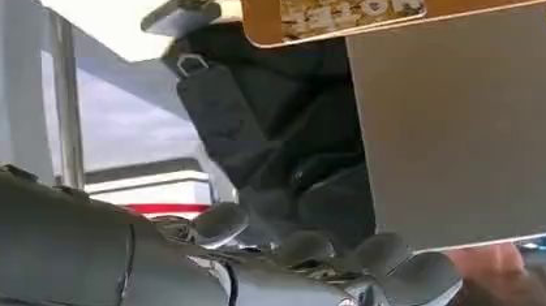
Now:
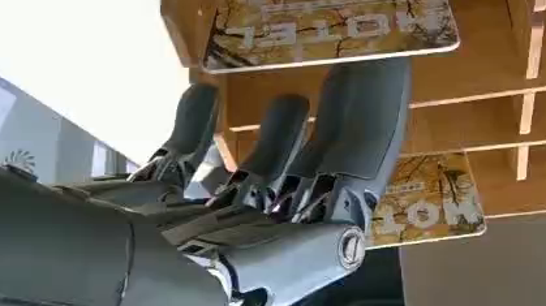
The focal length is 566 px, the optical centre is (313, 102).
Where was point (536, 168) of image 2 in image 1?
out of view
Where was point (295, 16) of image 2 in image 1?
out of view
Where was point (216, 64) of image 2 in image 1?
out of view
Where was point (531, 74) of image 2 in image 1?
out of view
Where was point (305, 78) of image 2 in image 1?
out of view
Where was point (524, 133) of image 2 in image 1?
out of view
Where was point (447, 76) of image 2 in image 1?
out of view
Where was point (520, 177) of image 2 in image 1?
out of view
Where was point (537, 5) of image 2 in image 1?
out of view
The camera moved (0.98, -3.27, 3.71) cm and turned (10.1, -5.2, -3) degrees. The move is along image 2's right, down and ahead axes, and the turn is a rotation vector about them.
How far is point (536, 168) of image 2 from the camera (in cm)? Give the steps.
Match in image 1: out of view, so can't triangulate
Estimated depth ≈ 21.7 cm
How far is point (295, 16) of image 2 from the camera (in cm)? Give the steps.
Match in image 1: out of view, so can't triangulate
Estimated depth ≈ 13.1 cm
